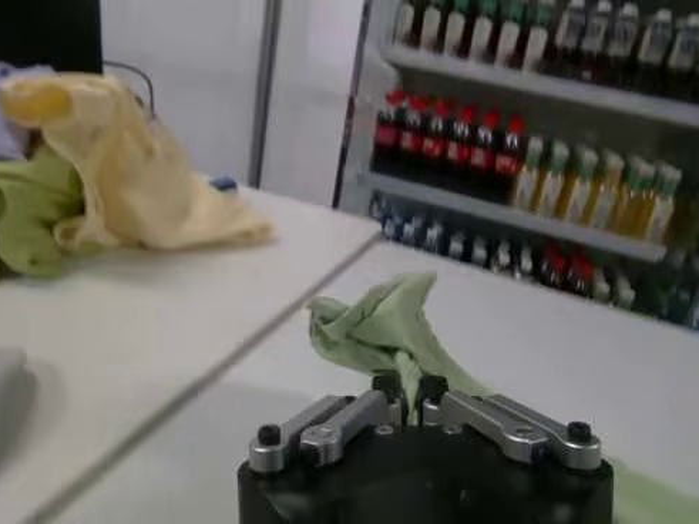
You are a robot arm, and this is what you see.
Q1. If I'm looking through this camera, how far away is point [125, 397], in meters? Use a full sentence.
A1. The range from the camera to point [125, 397] is 0.29 m.

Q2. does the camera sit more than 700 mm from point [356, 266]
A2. nope

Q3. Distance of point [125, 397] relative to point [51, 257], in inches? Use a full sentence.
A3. The vector from point [51, 257] to point [125, 397] has a length of 8 in.

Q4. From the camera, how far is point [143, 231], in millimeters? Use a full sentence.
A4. Point [143, 231] is at a depth of 478 mm.

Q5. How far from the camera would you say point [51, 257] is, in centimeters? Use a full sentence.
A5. The depth of point [51, 257] is 43 cm.

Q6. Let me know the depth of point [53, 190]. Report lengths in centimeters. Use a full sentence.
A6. In this image, the depth of point [53, 190] is roughly 44 cm.

